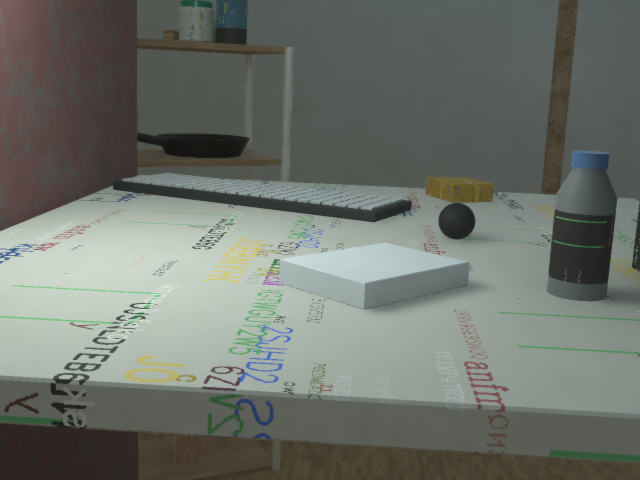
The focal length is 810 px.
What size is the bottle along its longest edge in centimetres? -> 12.7
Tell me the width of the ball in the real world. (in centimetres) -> 4.1
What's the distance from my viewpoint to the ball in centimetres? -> 92.6
